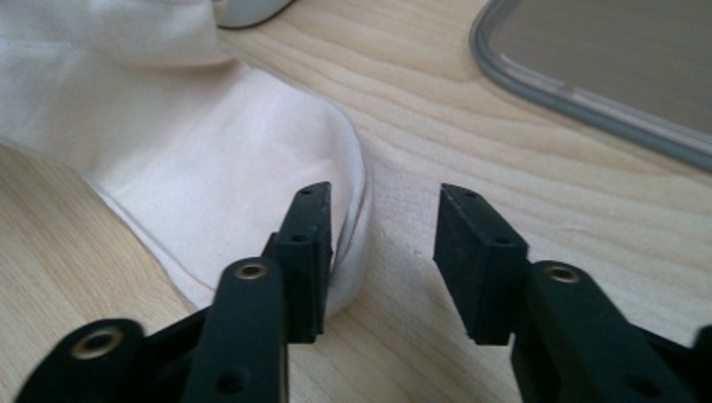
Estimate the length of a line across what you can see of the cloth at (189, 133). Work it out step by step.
Physical size ≈ 7.8 cm
Edge pixels: (121, 216), (247, 65)
Size in the image = √((247 − 121)² + (216 − 65)²) = 197 px
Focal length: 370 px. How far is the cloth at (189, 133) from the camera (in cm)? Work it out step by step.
Distance from the camera = focal length × physical size / size in the image = 370 × 7.8 / 197 = 14.6 cm
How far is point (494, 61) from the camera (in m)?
0.16
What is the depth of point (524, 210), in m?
0.12
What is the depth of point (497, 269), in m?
0.07
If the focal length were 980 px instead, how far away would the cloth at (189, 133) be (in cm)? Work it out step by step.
Distance from the camera = focal length × physical size / size in the image = 980 × 7.8 / 197 = 38.8 cm
